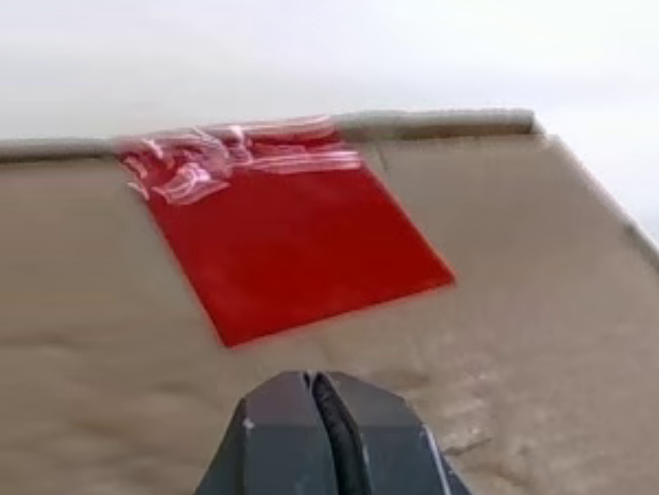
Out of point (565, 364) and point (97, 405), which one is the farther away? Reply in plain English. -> The more distant is point (565, 364).
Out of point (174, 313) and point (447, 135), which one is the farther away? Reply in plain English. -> The more distant is point (447, 135).
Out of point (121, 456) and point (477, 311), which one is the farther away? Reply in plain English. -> The more distant is point (477, 311).
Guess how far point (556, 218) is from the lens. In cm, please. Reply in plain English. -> 15.5 centimeters from the camera.
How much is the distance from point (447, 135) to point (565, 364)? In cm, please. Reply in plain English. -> 5.4 centimeters
